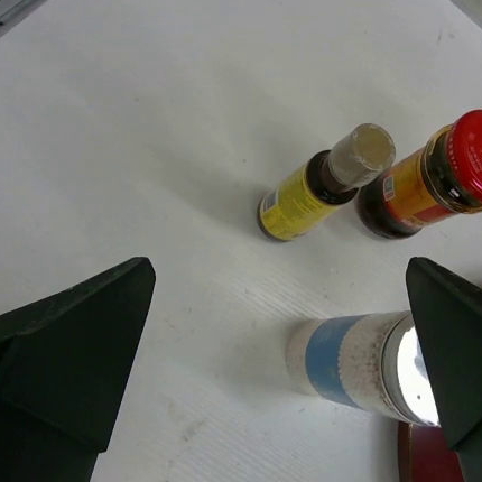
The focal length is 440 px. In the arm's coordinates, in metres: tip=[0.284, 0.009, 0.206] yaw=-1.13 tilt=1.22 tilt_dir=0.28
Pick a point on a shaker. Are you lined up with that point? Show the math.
Shaker: at (352, 361)
Spot straight below the gripper: (182, 316)
Offset right in the image ~ 0.077 m
Offset up in the image ~ -0.032 m
Image right, in the arm's axes = (cos(yaw), sin(yaw)) = (cos(-1.13), sin(-1.13)) = (0.427, -0.904)
Image up, in the arm's axes = (-sin(yaw), cos(yaw)) = (0.904, 0.427)
Move = offset right * image right + offset up * image up = 0.077 * (0.427, -0.904) + (-0.032) * (0.904, 0.427) = (0.004, -0.083) m
New position = tip + move = (0.284, 0.009) + (0.004, -0.083) = (0.288, -0.074) m
Length of the move = sqrt(0.004**2 + (-0.083)**2) = 0.083 m
Lined up (within 0.02 m)? 0.083 >= 0.02, so no
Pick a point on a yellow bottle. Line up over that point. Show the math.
Yellow bottle: at (317, 182)
Spot straight below the gripper: (182, 316)
Offset right in the image ~ 0.058 m
Offset up in the image ~ 0.072 m
Image right, in the arm's axes = (cos(yaw), sin(yaw)) = (cos(-1.13), sin(-1.13)) = (0.427, -0.904)
Image up, in the arm's axes = (-sin(yaw), cos(yaw)) = (0.904, 0.427)
Move = offset right * image right + offset up * image up = 0.058 * (0.427, -0.904) + 0.072 * (0.904, 0.427) = (0.090, -0.022) m
New position = tip + move = (0.284, 0.009) + (0.090, -0.022) = (0.374, -0.013) m
Length of the move = sqrt(0.090**2 + (-0.022)**2) = 0.093 m
Lined up before the move (within 0.02 m)? 0.093 >= 0.02, so no
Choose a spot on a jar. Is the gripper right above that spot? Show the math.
Jar: at (451, 174)
Spot straight below the gripper: (182, 316)
Offset right in the image ~ 0.146 m
Offset up in the image ~ 0.085 m
Image right, in the arm's axes = (cos(yaw), sin(yaw)) = (cos(-1.13), sin(-1.13)) = (0.427, -0.904)
Image up, in the arm's axes = (-sin(yaw), cos(yaw)) = (0.904, 0.427)
Move = offset right * image right + offset up * image up = 0.146 * (0.427, -0.904) + 0.085 * (0.904, 0.427) = (0.139, -0.096) m
New position = tip + move = (0.284, 0.009) + (0.139, -0.096) = (0.423, -0.087) m
Length of the move = sqrt(0.139**2 + (-0.096)**2) = 0.169 m
Lined up (within 0.02 m)? 0.169 >= 0.02, so no
